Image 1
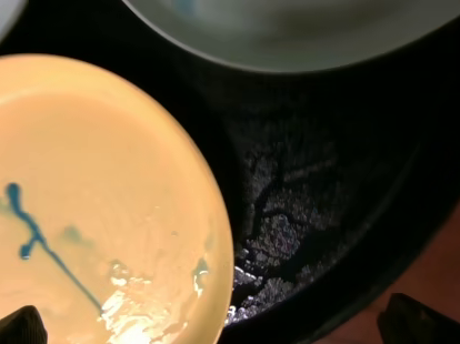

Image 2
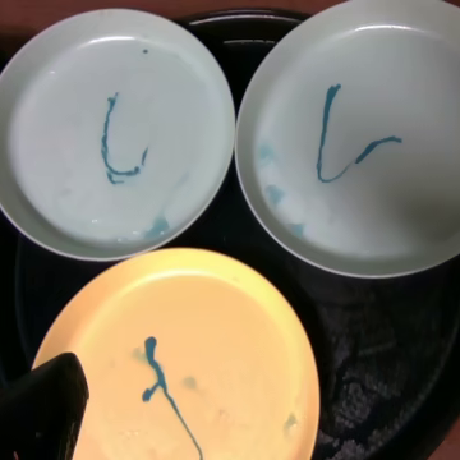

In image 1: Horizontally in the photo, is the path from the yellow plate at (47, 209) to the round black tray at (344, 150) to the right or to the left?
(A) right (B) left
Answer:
(A) right
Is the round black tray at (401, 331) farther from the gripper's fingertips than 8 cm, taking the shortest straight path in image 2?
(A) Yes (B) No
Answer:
(A) Yes
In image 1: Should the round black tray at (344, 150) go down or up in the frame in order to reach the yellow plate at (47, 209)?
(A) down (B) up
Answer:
(A) down
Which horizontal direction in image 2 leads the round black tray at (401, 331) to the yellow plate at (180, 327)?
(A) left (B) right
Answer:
(A) left
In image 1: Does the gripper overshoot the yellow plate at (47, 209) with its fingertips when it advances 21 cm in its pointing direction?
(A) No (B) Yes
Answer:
(B) Yes
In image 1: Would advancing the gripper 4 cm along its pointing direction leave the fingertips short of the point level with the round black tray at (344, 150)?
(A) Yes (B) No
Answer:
(A) Yes
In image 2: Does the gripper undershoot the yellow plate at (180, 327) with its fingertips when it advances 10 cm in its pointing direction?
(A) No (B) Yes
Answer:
(B) Yes
